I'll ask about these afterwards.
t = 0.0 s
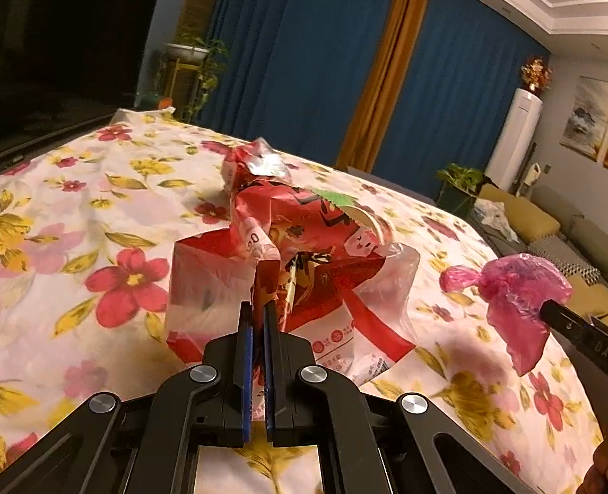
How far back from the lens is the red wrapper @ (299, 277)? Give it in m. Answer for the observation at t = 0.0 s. 0.13 m
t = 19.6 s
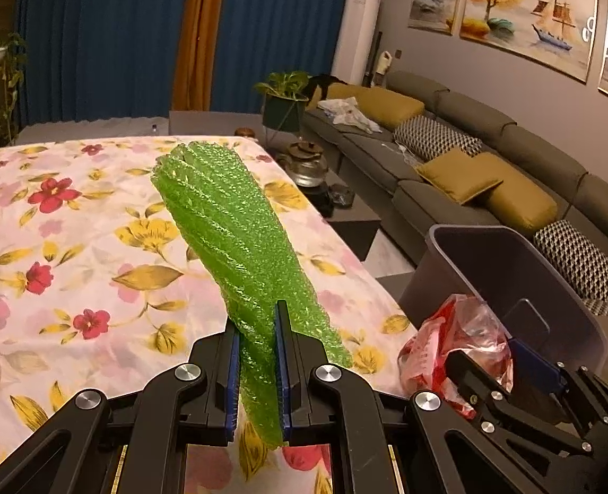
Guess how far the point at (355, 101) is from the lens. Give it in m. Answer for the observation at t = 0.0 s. 2.98 m
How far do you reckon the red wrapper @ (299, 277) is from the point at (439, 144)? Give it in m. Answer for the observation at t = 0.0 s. 3.50 m
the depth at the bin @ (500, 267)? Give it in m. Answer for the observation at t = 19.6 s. 0.39 m
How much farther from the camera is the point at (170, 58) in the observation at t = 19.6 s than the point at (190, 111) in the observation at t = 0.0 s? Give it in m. 0.40 m
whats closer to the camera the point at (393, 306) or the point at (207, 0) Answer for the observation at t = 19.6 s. the point at (393, 306)
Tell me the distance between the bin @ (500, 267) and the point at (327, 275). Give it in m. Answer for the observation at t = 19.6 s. 0.27 m
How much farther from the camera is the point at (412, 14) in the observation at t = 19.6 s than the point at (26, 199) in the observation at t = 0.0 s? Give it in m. 2.17 m
